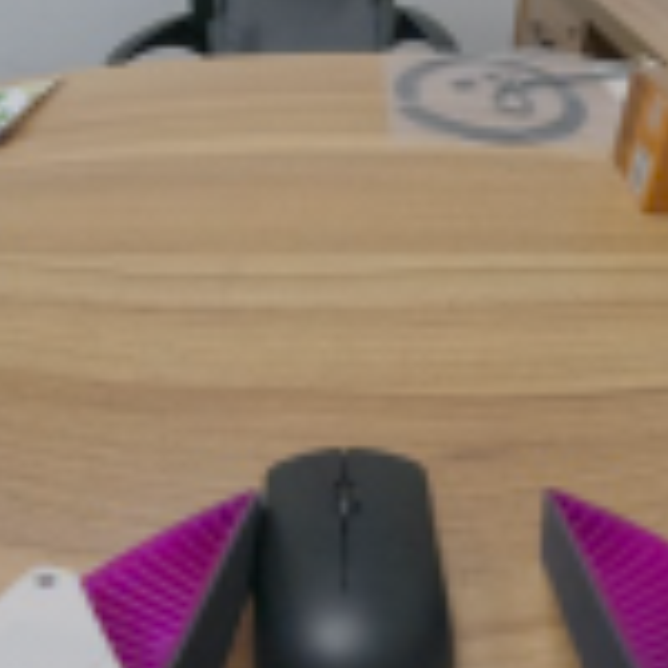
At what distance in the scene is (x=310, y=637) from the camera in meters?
0.13

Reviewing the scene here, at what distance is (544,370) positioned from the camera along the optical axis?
0.25 metres

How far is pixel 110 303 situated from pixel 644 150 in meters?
0.32

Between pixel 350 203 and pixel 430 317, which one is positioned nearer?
pixel 430 317

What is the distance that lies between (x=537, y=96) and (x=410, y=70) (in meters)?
0.11

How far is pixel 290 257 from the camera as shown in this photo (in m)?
0.30

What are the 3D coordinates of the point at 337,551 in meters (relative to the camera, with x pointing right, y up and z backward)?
(0.000, -0.059, -0.150)

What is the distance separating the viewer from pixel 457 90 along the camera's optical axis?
1.433 feet

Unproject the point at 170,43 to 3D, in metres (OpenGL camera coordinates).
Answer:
(-0.346, 0.570, -1.040)

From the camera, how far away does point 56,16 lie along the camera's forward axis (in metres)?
1.46

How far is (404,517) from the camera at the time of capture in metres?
0.17

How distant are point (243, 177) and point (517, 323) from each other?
0.19 metres

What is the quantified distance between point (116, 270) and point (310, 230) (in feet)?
0.36

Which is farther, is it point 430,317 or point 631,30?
point 631,30

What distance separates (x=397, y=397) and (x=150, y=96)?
35.9 centimetres

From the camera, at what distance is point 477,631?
0.569 ft

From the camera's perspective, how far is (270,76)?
0.47 meters

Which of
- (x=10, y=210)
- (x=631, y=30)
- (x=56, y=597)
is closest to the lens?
(x=56, y=597)

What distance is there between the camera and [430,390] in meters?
0.24

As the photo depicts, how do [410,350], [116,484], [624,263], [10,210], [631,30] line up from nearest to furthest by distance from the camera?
[116,484] → [410,350] → [624,263] → [10,210] → [631,30]

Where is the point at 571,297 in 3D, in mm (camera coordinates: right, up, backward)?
(118, 17, -276)

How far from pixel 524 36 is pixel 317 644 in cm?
124.7
